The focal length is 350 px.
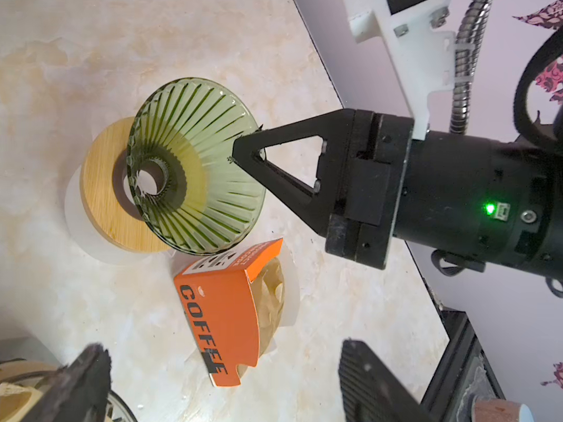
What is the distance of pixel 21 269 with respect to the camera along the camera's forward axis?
0.268m

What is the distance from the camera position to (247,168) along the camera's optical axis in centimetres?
22.6

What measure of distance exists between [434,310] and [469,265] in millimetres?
529

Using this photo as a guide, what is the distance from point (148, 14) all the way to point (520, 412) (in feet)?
2.516

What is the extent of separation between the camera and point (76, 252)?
29.8cm

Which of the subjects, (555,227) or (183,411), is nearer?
(555,227)

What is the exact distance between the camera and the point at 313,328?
485mm

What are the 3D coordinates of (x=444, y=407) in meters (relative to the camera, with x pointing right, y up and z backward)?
(0.246, -0.283, -0.646)

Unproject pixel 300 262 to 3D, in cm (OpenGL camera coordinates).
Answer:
(2.1, -6.1, -49.1)

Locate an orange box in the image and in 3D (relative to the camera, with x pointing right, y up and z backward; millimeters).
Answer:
(219, 312), at (-58, -84, -325)

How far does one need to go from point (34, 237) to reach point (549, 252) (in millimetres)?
340

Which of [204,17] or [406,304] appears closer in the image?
[204,17]

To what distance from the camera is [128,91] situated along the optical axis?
1.161 ft

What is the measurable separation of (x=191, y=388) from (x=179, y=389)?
13 millimetres

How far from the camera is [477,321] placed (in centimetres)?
74.7

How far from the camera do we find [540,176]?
17.4cm

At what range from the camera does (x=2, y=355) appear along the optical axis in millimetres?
252

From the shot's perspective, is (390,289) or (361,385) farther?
(390,289)
